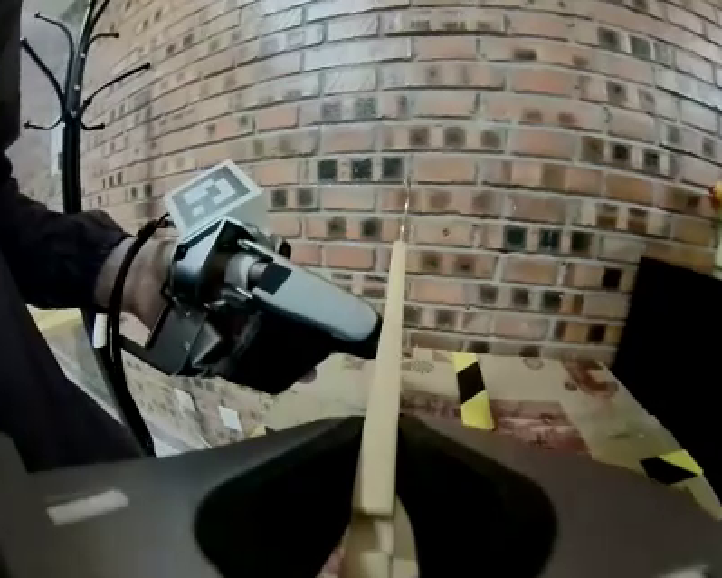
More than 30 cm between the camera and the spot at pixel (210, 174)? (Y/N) N
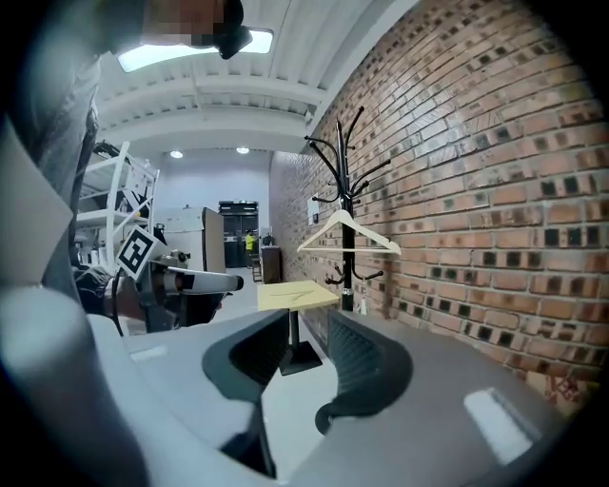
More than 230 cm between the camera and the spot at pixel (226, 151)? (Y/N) Y
